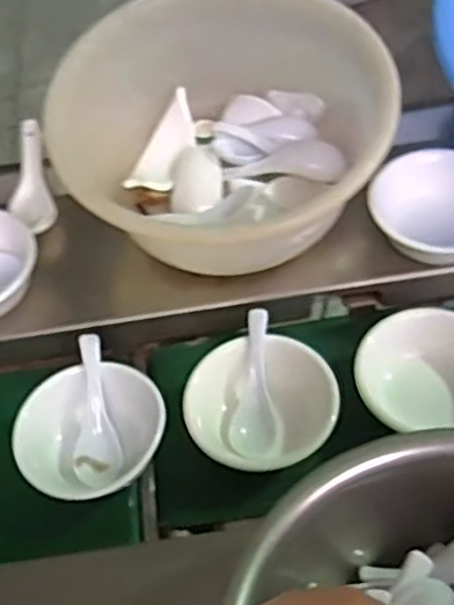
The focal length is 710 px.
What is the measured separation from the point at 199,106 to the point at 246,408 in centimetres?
30.2

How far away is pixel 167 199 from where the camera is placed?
0.656m

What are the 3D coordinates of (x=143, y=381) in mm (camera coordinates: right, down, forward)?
(-65, 63, 555)

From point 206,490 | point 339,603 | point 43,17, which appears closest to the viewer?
point 339,603

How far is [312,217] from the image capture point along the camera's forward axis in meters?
0.544

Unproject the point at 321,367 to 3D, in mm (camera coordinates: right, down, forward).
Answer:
(72, 50, 539)

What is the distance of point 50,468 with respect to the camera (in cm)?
53.4

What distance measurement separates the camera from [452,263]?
589mm

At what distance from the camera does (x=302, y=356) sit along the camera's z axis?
54.7cm

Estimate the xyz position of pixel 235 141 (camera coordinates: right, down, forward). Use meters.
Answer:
(0.009, -0.141, 0.665)

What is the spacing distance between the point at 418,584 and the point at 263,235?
0.277m

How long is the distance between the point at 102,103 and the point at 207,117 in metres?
0.102

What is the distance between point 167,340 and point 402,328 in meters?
0.203

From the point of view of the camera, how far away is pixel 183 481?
54.4 cm

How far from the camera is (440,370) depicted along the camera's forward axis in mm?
556

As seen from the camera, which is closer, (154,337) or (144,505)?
(144,505)

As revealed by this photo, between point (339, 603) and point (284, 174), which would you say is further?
point (284, 174)

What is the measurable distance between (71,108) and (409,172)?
0.906 ft

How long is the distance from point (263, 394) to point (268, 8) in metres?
0.321

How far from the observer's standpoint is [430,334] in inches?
21.82

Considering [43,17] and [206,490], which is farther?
[43,17]

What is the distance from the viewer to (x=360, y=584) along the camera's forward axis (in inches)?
16.49

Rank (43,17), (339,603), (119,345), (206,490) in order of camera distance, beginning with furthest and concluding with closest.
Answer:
(43,17)
(119,345)
(206,490)
(339,603)
